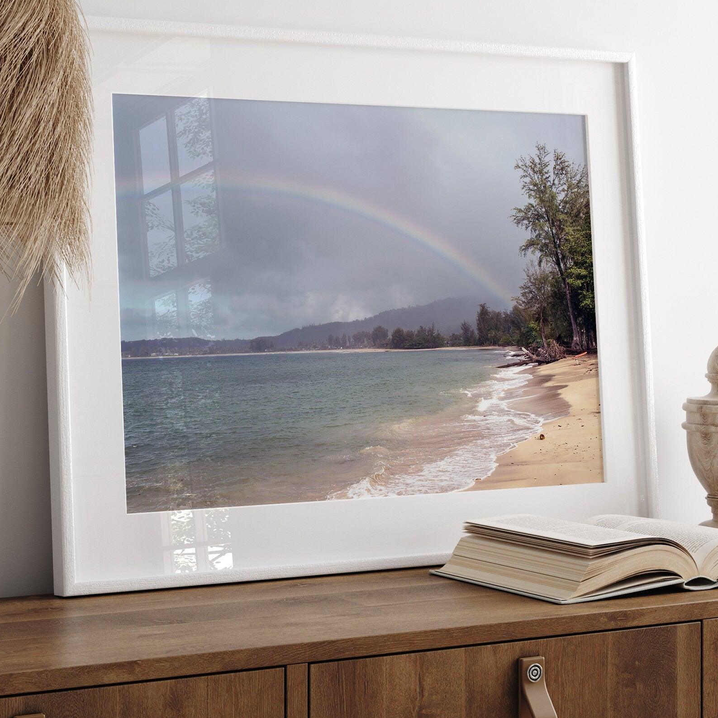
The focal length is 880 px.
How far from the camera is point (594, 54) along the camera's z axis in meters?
1.48

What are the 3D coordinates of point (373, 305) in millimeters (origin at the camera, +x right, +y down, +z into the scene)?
(22, -83, 1361)

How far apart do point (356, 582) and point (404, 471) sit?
191mm

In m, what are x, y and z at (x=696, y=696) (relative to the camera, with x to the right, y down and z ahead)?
(0.42, 0.42, 1.11)

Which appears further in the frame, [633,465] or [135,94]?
[633,465]

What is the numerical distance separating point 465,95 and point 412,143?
0.12 meters

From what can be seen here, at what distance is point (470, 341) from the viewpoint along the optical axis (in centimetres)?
141

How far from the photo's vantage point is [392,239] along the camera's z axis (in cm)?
138

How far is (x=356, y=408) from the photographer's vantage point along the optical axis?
1.35 metres

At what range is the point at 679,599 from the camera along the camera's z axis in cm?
112

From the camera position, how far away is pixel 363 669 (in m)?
0.97

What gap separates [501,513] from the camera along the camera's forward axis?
1410 mm

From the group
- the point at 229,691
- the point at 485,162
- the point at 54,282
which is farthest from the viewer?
the point at 485,162

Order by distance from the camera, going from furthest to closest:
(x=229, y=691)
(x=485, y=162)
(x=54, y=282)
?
(x=485, y=162)
(x=54, y=282)
(x=229, y=691)

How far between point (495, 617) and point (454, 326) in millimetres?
508

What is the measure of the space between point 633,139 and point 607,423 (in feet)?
1.59

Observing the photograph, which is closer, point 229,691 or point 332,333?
point 229,691

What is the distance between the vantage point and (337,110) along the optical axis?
135cm

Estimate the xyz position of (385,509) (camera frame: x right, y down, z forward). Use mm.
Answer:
(40, 227, 1344)

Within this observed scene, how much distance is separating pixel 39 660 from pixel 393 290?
2.40 ft

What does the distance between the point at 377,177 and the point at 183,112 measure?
311mm

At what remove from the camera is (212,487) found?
50.2 inches
